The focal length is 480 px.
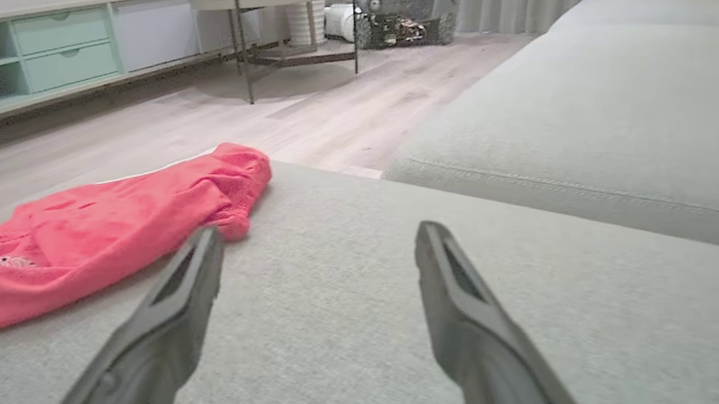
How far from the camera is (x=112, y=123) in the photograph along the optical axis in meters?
2.037

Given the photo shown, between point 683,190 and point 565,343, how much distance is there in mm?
342

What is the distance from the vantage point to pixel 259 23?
3152 millimetres

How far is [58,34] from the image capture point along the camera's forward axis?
6.213 ft

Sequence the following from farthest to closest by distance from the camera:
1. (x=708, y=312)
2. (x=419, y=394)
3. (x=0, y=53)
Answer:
1. (x=0, y=53)
2. (x=708, y=312)
3. (x=419, y=394)

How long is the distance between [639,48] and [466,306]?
1106 millimetres

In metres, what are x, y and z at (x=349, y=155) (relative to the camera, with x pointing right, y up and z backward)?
(-0.033, 0.151, -1.557)

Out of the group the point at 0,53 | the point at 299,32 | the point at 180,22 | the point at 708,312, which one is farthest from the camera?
the point at 299,32

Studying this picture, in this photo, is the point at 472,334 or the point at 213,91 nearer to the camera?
the point at 472,334

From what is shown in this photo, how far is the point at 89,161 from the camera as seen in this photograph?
5.387 feet

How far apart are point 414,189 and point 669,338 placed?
0.836ft

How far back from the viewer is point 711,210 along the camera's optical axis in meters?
0.490

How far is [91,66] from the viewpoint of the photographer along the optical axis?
2048 mm

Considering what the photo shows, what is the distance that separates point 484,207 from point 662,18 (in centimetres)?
137.5

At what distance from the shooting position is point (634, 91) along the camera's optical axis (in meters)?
0.716

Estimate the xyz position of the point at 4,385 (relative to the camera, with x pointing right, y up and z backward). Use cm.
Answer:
(-20.1, -10.5, -25.1)

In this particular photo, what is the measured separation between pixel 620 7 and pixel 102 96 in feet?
7.907

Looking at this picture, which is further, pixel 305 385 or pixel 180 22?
pixel 180 22

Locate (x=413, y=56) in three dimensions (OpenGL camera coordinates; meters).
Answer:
(0.323, 0.889, -2.989)

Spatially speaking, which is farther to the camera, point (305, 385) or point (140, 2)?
point (140, 2)

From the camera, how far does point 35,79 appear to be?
1.847 m

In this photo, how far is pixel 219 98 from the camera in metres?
2.308

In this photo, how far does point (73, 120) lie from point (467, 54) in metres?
2.200
